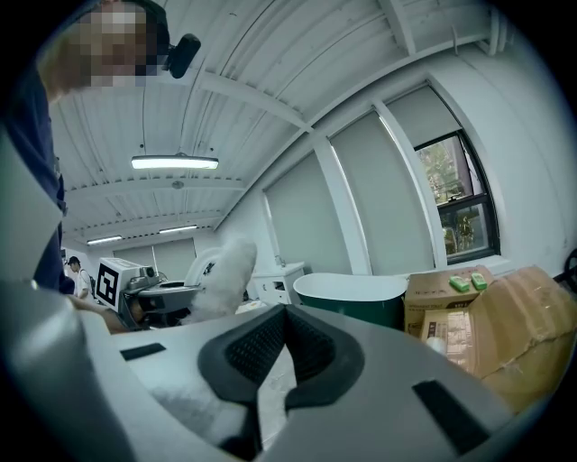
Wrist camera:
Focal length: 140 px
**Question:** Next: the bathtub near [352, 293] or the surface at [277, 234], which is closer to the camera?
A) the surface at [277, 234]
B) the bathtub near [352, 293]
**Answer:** B) the bathtub near [352, 293]

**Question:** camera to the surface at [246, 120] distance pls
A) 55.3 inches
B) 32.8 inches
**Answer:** A) 55.3 inches

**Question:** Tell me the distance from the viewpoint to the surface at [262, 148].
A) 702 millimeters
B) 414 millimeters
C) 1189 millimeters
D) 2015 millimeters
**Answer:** D) 2015 millimeters

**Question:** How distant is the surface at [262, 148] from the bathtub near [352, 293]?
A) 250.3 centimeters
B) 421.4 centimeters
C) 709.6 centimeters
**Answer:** A) 250.3 centimeters

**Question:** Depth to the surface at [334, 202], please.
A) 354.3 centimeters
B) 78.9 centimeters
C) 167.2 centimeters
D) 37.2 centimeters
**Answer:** C) 167.2 centimeters

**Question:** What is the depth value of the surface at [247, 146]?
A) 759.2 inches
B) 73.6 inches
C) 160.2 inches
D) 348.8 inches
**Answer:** B) 73.6 inches

